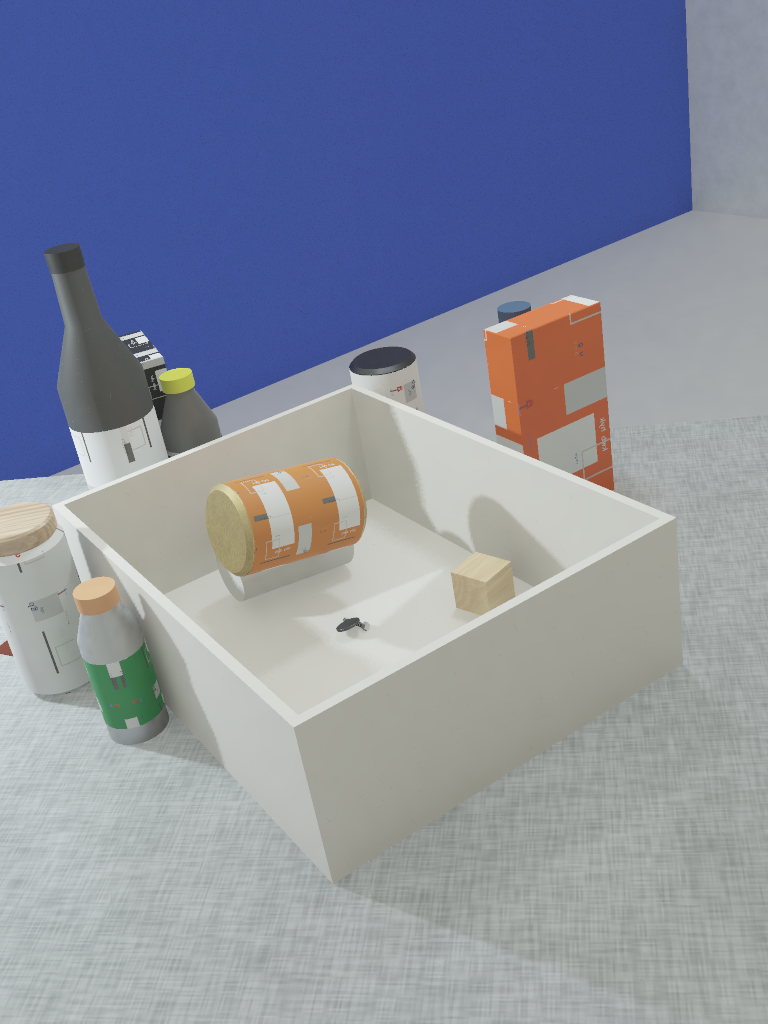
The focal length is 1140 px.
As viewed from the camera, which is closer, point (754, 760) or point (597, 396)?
point (754, 760)

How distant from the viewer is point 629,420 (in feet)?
10.322

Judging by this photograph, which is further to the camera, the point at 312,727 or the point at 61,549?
the point at 61,549

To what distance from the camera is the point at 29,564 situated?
844mm

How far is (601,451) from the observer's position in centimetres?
102.6

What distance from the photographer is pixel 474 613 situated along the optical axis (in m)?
0.905

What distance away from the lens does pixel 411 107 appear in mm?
3855

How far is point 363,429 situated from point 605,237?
3.793 metres

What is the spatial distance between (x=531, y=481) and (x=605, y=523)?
0.261 feet

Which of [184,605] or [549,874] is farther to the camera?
[184,605]

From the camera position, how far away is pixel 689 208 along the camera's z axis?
4.854 meters

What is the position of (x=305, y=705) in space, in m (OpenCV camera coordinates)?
(-0.058, 0.142, 0.835)

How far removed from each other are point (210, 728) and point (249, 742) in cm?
7.8

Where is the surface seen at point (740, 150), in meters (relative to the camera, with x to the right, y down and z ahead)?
(1.430, -1.451, 4.558)

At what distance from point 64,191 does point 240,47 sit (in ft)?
2.325

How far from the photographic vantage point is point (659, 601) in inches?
30.48

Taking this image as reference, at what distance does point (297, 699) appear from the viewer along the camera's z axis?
33.19 inches
